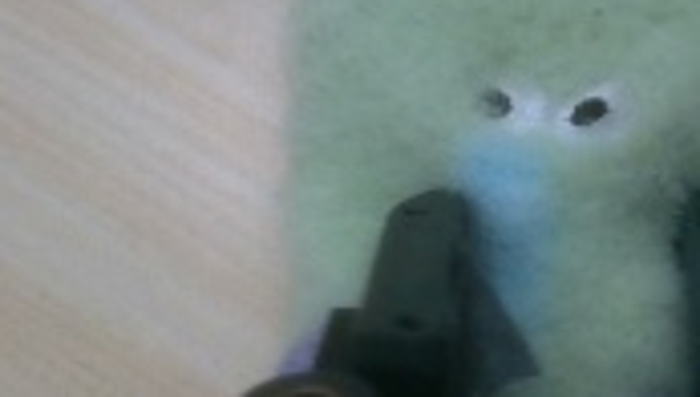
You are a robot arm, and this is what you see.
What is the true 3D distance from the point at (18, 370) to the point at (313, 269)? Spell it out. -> Two inches
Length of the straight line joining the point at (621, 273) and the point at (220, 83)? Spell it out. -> Three inches
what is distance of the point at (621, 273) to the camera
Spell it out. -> Three inches
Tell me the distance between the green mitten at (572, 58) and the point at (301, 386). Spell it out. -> Two inches
